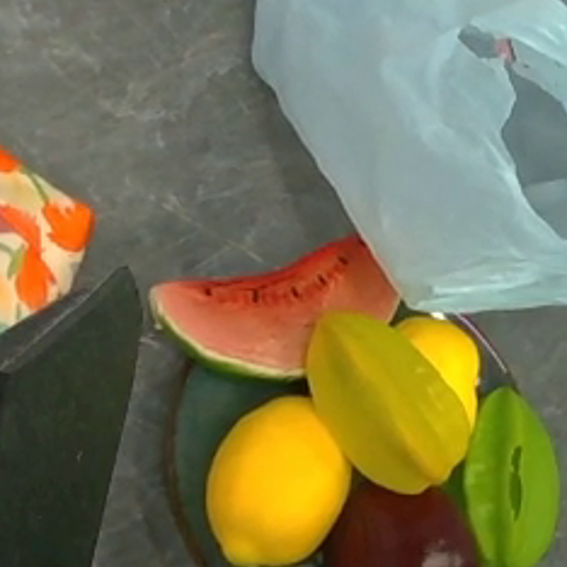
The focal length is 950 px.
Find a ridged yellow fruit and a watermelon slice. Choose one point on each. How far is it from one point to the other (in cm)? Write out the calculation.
Ridged yellow fruit: at (386, 396), depth ≈ 44.6 cm
Watermelon slice: at (267, 313), depth ≈ 49.7 cm
Gap across the image ≈ 6.9 cm
Depth gap = 49.7 - 44.6 = 5.1 cm
Distance = √(gap across the image² + depth gap²) = √(6.9² + 5.1²) = 8.6 cm
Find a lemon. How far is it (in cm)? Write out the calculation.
Pixel: (277, 483)
Opposite edges: (236, 422), (311, 552)
Size in pixels = √((311 - 236)² + (552 - 422)²) = 150 px
True size ≈ 7.0 cm
Distance from the camera = focal length · true size / size in pixels = 950 · 7.0 / 150 = 44.3 cm
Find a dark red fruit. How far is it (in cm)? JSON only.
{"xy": [403, 565], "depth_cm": 43.6}
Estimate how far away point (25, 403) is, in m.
0.10
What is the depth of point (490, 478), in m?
0.49
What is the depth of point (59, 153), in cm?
55.5
